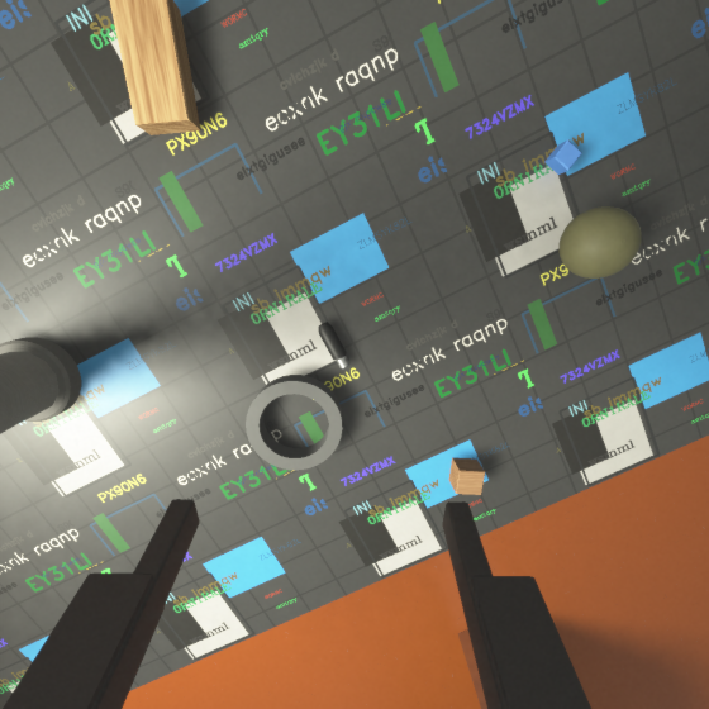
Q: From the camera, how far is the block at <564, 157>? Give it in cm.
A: 35.4 cm
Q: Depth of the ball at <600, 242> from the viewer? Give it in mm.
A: 332 mm
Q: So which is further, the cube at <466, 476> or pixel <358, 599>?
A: pixel <358, 599>
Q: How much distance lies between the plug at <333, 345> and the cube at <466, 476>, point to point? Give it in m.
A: 0.211 m
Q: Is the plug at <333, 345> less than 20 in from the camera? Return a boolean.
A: true
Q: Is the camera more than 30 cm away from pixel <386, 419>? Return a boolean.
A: true
